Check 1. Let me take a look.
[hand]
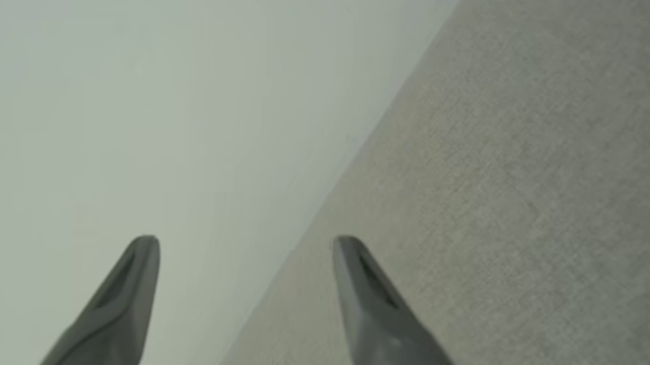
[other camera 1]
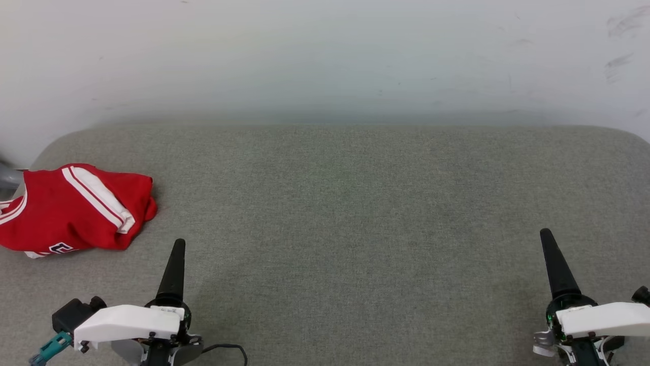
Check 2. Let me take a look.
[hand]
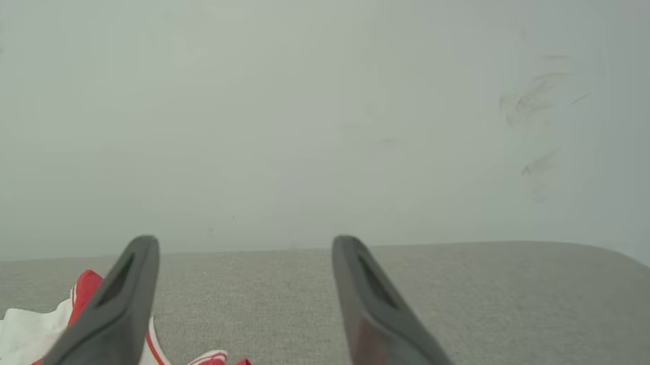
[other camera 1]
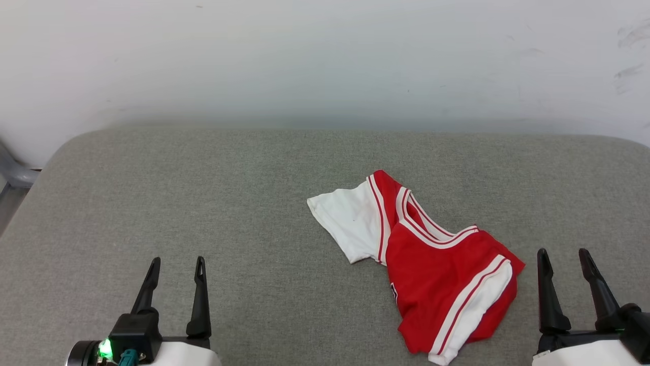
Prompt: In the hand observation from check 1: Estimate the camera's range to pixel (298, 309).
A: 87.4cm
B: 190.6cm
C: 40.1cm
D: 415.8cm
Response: C: 40.1cm

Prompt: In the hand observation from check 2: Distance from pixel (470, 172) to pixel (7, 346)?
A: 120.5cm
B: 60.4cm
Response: B: 60.4cm

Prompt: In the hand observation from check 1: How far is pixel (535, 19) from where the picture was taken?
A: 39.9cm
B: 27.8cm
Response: B: 27.8cm

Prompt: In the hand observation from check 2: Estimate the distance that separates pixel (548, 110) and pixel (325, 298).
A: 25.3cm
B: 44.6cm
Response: B: 44.6cm

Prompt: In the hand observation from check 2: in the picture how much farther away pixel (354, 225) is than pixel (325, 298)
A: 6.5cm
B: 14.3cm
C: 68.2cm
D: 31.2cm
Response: D: 31.2cm

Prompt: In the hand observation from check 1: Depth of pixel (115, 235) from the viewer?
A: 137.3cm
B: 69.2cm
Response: B: 69.2cm

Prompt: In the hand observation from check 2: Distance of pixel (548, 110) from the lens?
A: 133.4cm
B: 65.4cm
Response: B: 65.4cm

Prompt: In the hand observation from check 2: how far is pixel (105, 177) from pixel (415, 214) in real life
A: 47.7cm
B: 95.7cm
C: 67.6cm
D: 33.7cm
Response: A: 47.7cm

